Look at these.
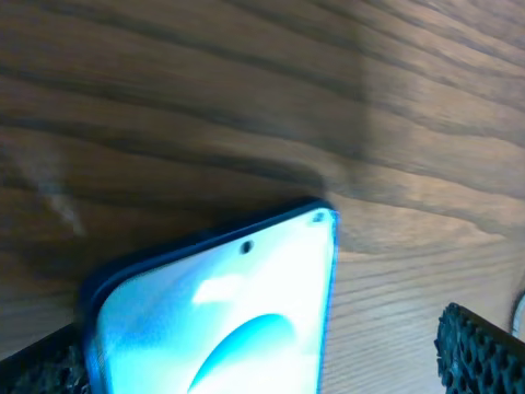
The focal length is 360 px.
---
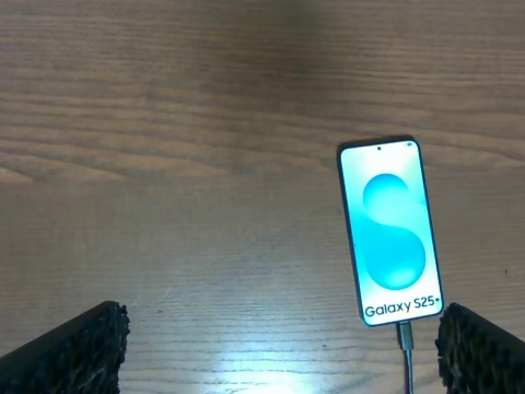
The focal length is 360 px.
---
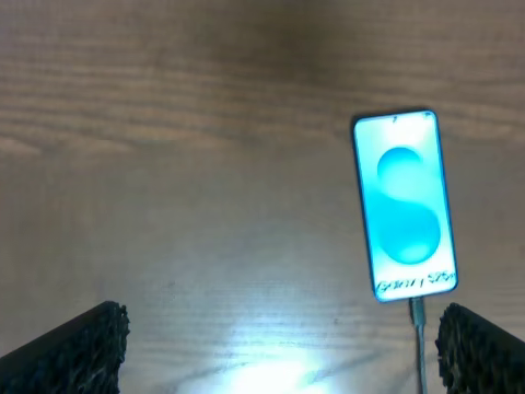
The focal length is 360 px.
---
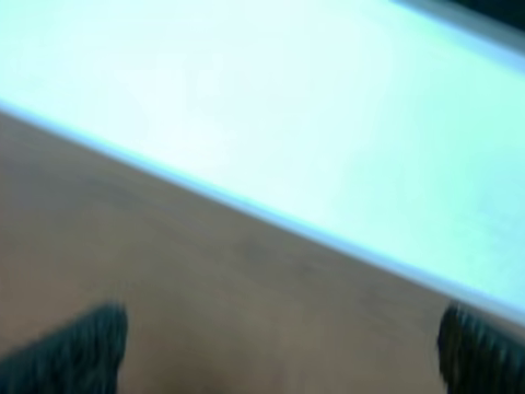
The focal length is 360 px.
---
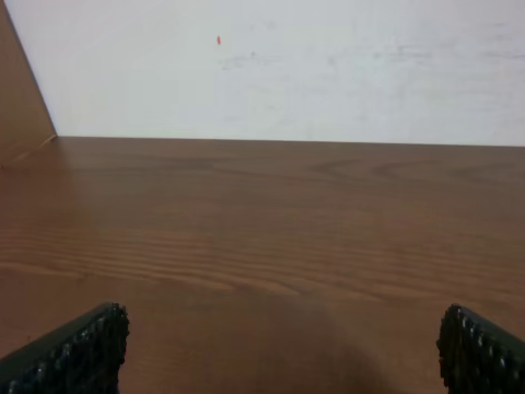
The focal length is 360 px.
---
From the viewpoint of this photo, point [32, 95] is 662 millimetres away.
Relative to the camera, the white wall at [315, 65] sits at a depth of 554 millimetres.
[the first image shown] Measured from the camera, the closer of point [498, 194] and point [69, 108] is point [69, 108].
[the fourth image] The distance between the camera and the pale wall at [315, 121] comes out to 534 millimetres.
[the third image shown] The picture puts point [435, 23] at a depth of 305 millimetres.
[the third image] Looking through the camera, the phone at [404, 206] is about 295 millimetres away.
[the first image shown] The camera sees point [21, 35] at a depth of 71 millimetres.
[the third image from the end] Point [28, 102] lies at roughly 298 millimetres from the camera.
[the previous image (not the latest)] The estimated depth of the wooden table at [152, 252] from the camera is 472 millimetres.
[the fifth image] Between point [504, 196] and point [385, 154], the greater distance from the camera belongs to point [385, 154].
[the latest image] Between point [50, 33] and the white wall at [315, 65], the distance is 447 millimetres.
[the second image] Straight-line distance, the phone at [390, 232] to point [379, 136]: 88 millimetres.
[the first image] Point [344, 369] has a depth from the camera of 153 millimetres.
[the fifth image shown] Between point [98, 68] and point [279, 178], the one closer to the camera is point [279, 178].
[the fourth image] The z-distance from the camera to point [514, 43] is 438 millimetres.
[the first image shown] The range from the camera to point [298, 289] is 106 millimetres.
